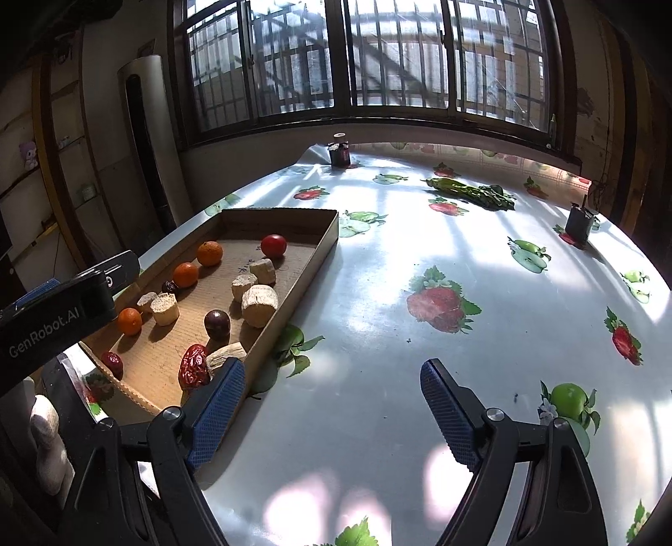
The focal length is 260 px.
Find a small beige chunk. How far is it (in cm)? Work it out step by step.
Pixel: (260, 300)
Edges: (246, 321), (271, 287)
Apparent size = √((271 − 246)² + (321 − 287)²) = 42 px
Real size ≈ 3.6 cm
Distance from the camera = focal length × real size ÷ apparent size = 260 × 3.6 ÷ 42 = 22.3 cm
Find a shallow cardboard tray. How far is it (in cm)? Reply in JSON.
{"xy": [150, 355], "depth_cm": 20.3}
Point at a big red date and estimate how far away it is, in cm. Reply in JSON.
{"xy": [192, 376], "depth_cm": 15.9}
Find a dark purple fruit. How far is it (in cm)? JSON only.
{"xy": [218, 323], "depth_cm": 20.2}
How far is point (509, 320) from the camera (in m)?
0.20
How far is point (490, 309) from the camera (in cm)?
21.9
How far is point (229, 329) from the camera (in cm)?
21.3
